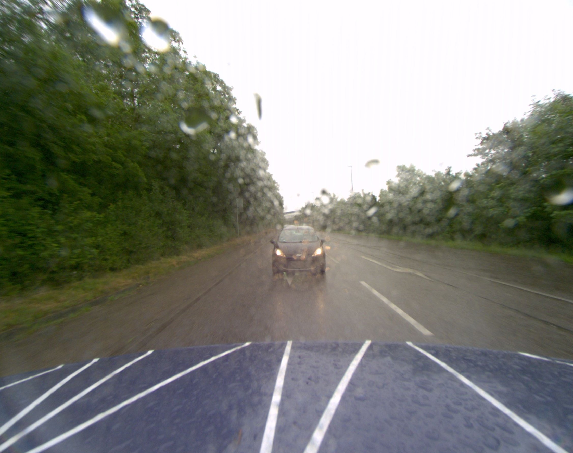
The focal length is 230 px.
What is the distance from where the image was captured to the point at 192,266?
9876 millimetres

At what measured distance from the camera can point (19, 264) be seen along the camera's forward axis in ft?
15.6

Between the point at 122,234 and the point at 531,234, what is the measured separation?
64.9 feet

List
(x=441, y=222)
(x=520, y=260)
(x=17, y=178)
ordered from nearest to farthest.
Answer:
(x=17, y=178) < (x=520, y=260) < (x=441, y=222)

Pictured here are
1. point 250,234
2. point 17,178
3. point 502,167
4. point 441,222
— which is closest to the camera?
point 17,178

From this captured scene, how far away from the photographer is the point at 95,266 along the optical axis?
6.51 metres

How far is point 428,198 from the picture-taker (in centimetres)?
1793

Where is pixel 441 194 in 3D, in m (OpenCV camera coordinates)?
(12.91, -2.66, 19.04)

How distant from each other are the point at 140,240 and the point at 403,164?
23.7 metres

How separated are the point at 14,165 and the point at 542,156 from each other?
16507mm

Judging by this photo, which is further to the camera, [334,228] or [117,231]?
[334,228]

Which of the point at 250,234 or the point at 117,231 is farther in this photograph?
the point at 250,234

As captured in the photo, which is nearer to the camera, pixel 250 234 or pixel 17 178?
pixel 17 178

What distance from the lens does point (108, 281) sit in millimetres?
6639

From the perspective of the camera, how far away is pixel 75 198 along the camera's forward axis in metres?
6.43

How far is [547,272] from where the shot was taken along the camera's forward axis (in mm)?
6935

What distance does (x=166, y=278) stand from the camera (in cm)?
810

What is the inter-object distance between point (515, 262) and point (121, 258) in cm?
1408

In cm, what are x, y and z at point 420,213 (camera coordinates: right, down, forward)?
(1097, -109, 1873)

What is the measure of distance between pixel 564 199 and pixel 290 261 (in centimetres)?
1147

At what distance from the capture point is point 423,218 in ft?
65.8

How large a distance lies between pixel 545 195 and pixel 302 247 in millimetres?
12875

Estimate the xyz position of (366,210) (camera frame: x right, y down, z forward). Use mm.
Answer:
(11754, -2346, 33677)
